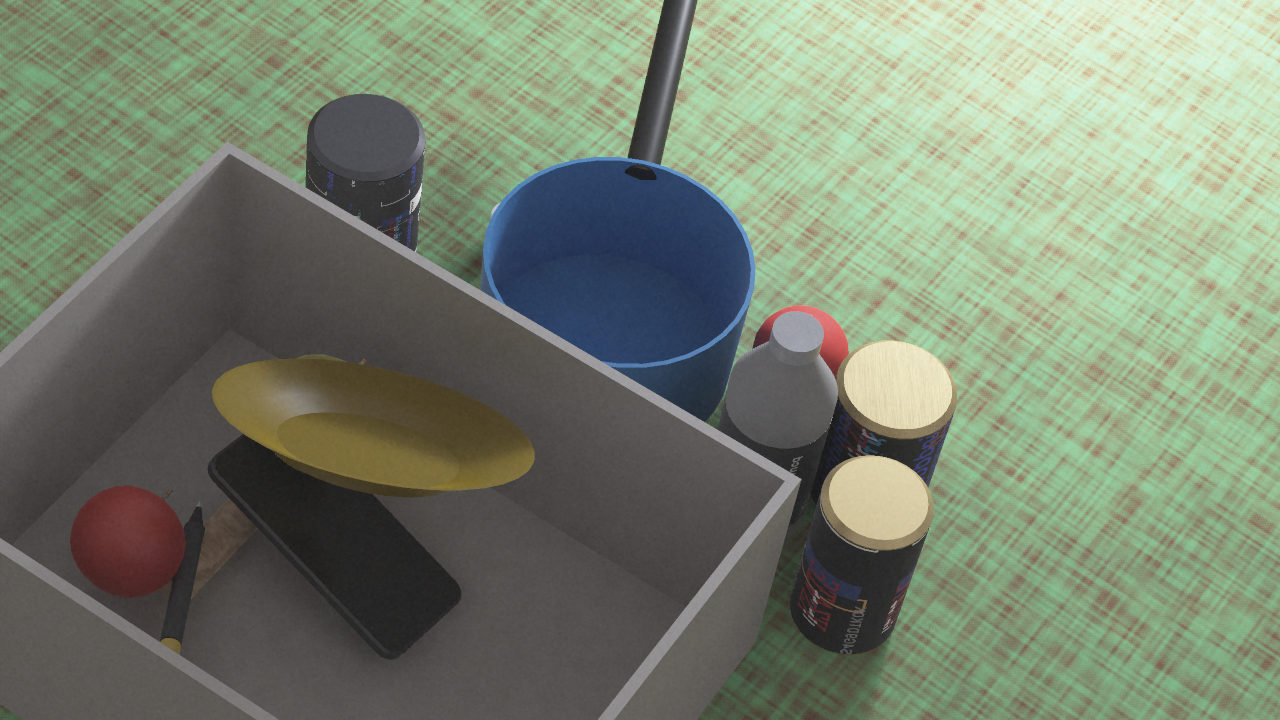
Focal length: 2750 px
Estimate how far the can at (889, 409) lies from the phone at (340, 546) in the physical scene. Roughly is fine.
~1 ft
Give me the range from the camera to the pot at (631, 252). Roughly is fine.
It's about 6 ft away.
The can at (889, 409): less than 10 ft from camera?
yes
Using depth, how far is the surface at (873, 657) from the pot at (631, 252)? Roughly is fine.
I'd say 1 ft.
how far is the surface at (1172, 2) from the surface at (1016, 571) in real life
Roughly is fine.
approx 2 ft
Between the surface at (593, 238) and the surface at (186, 222), how far is it? Roughly is fine.
1 ft or so.
What's the distance from my viewpoint to the phone at (340, 546)? Roughly is fine.
Estimated at 5 ft.
I'd like the distance from the camera to the surface at (873, 657). Roughly is fine.
5 ft.
